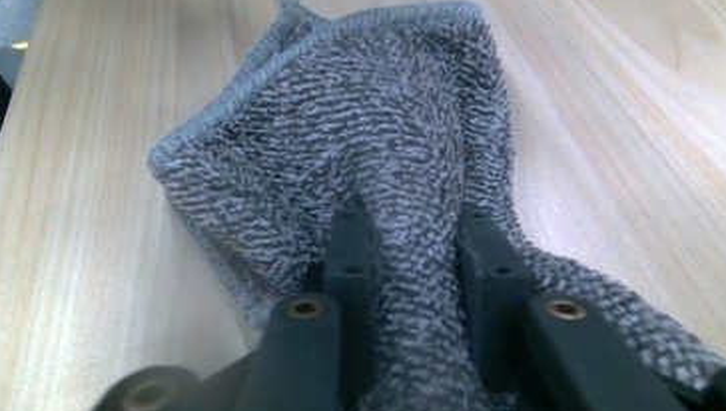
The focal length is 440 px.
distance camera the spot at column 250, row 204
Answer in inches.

around 3.9 in

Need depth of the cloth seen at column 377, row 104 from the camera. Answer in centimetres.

around 10.2 cm

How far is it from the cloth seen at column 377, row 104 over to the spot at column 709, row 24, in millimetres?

around 147 mm

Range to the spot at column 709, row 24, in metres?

around 0.161 m

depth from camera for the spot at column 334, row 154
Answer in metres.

around 0.103 m

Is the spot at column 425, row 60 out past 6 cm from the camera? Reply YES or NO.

YES

